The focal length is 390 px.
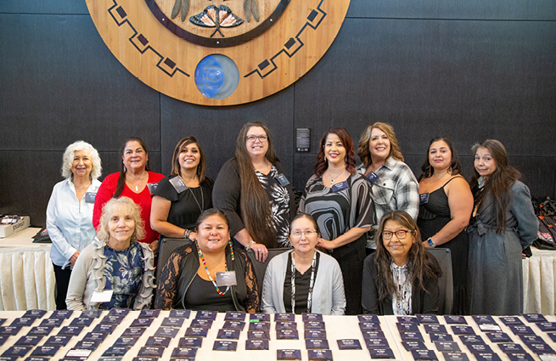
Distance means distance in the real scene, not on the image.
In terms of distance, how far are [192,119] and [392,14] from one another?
1.81 metres

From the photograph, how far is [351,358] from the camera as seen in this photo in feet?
4.25

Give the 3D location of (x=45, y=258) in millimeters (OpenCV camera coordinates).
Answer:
(-1659, 557, 2807)

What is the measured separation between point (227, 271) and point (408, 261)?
2.90 feet

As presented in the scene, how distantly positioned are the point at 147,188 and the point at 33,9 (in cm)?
195

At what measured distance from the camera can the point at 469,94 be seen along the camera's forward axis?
3.20 metres

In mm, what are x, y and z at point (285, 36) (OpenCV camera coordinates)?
(59, -1119, 3053)

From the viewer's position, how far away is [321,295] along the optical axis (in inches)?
75.1

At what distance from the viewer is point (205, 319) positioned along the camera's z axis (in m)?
1.54

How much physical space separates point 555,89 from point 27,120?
14.2 ft

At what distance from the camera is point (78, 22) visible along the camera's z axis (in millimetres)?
3143

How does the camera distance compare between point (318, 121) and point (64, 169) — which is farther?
point (318, 121)

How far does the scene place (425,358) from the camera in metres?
1.29

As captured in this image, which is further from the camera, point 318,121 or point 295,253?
point 318,121

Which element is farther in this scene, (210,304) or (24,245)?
(24,245)

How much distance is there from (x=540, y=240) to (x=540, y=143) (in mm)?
923

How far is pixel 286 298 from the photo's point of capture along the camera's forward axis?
1.94 meters

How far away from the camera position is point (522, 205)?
231cm

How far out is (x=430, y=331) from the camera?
4.79 feet

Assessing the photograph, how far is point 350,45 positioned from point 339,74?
24 cm

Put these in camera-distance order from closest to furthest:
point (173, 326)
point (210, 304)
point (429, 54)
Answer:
point (173, 326) → point (210, 304) → point (429, 54)

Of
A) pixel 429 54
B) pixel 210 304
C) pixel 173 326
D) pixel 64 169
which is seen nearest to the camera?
pixel 173 326

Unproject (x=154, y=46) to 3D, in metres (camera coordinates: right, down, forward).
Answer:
(-0.97, -1.05, 3.08)
